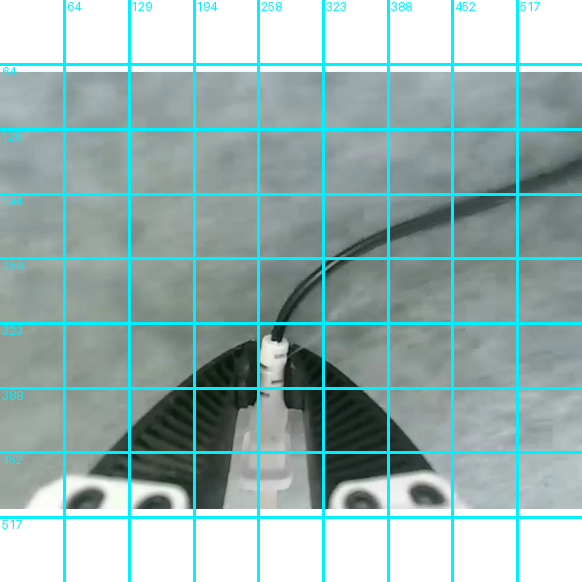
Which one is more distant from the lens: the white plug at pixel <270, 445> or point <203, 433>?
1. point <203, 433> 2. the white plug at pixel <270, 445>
2.

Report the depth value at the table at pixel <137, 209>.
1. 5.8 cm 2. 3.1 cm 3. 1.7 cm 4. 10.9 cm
4.

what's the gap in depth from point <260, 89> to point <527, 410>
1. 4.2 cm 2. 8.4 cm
1.

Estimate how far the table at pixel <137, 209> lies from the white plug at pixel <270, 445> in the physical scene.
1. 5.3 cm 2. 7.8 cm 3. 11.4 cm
2.

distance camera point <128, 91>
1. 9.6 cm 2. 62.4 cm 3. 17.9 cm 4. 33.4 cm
1.

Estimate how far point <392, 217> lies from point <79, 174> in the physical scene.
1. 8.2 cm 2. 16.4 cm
1.

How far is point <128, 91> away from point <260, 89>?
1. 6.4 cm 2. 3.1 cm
2.

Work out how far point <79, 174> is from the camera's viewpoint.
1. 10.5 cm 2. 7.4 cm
1.

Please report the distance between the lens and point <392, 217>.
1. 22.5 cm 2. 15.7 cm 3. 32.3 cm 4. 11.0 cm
4.

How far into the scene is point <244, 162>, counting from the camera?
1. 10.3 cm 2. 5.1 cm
1.

